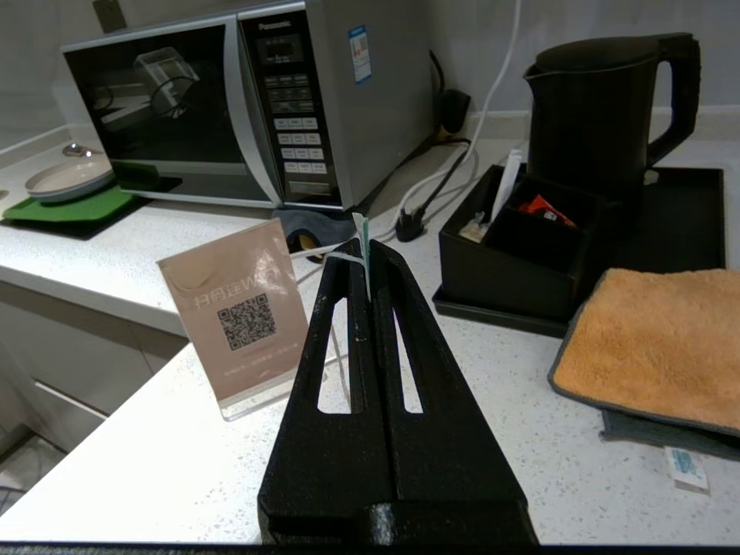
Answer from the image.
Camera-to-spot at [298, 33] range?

54.7 centimetres

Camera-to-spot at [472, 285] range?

47.3 centimetres

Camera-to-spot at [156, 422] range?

42.9 centimetres

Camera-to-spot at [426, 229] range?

64.3 centimetres

